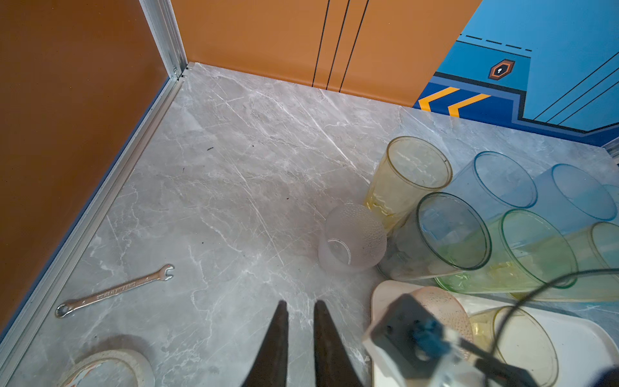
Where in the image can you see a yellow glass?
[522,345]

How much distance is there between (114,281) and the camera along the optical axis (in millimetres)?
287

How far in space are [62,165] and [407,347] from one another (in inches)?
17.49

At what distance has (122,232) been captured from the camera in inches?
12.51

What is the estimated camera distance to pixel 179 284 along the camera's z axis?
0.295 metres

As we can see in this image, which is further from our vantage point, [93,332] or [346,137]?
[346,137]

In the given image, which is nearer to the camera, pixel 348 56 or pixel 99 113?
pixel 99 113

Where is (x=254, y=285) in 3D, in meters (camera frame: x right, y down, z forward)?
(-0.067, 0.127, 0.308)

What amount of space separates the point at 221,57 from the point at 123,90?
23.0 cm

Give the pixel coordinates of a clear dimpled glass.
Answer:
(351, 238)

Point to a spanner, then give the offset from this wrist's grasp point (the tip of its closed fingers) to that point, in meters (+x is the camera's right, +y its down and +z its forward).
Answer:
[113,291], offset (-0.241, 0.072, 0.186)

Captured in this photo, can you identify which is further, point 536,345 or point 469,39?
point 469,39

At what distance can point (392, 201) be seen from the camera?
290 mm

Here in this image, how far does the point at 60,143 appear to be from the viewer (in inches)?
11.60

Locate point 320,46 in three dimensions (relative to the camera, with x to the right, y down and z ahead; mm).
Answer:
(43, -303, 492)

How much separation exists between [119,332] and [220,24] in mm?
545

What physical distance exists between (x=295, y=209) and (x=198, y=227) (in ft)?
0.506

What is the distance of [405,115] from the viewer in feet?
1.773

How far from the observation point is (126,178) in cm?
35.9

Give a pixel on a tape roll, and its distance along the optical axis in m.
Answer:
(107, 368), 0.234 m

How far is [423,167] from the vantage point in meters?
0.308
